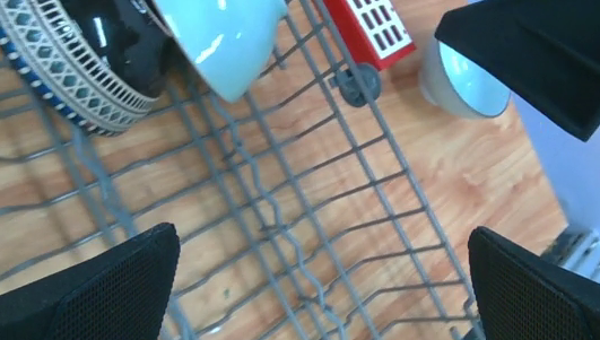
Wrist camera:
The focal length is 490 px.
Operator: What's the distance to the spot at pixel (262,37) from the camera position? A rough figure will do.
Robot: Estimated at 0.30 m.
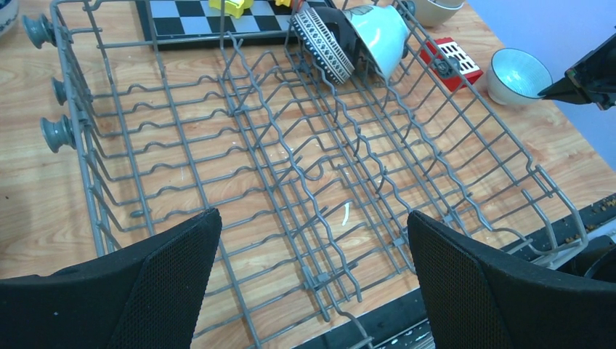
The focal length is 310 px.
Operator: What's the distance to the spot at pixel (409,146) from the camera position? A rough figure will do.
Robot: Estimated at 0.45 m.
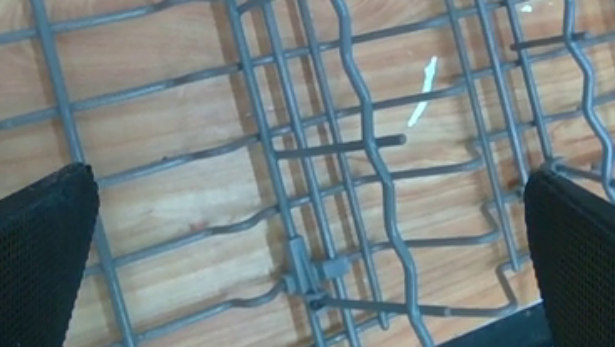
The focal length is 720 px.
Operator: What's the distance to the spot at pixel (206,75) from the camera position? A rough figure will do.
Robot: Estimated at 0.27 m.
